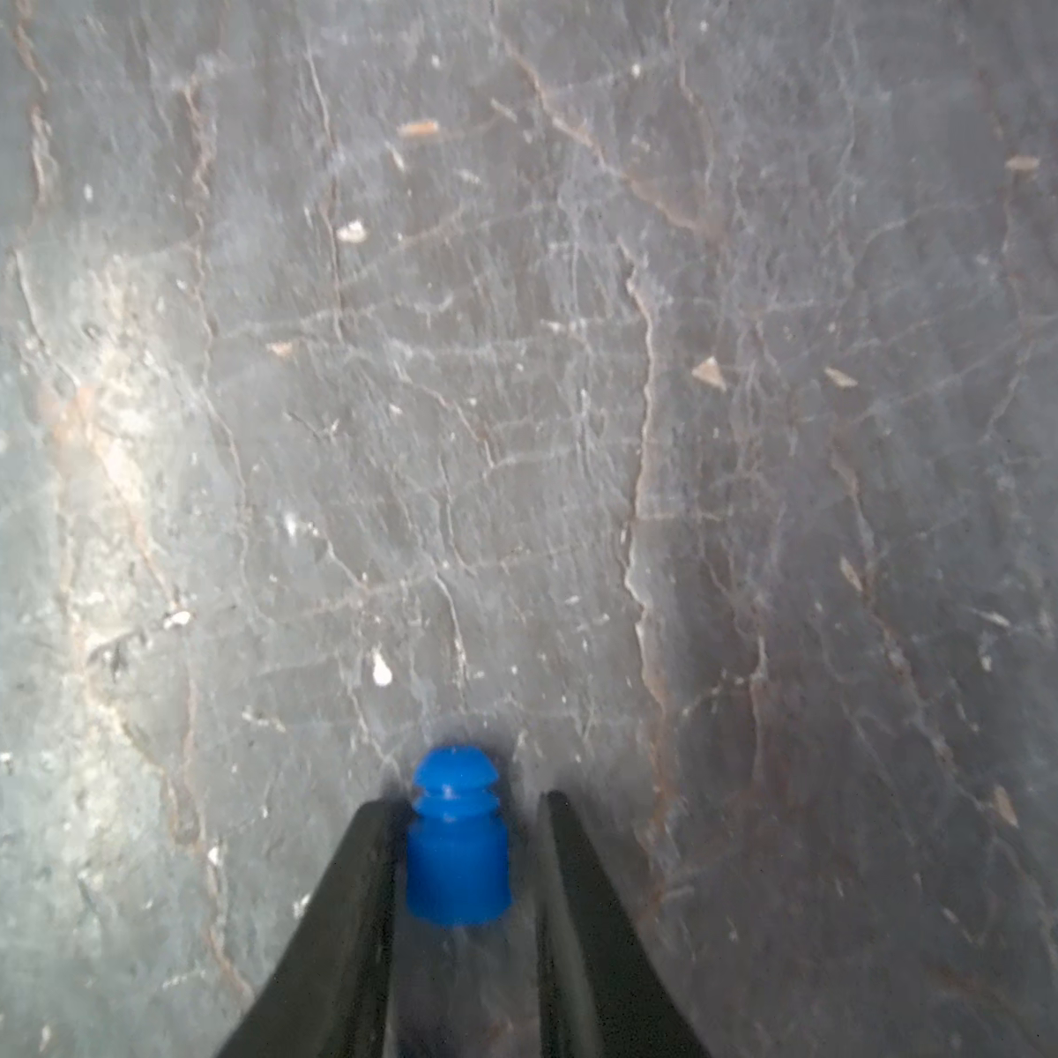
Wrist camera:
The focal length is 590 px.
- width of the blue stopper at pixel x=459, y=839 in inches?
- A grasp on the blue stopper at pixel x=459, y=839 requires a jaw opening of about 0.6 inches.
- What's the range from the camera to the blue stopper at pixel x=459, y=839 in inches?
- The camera sees the blue stopper at pixel x=459, y=839 at a depth of 3.6 inches.
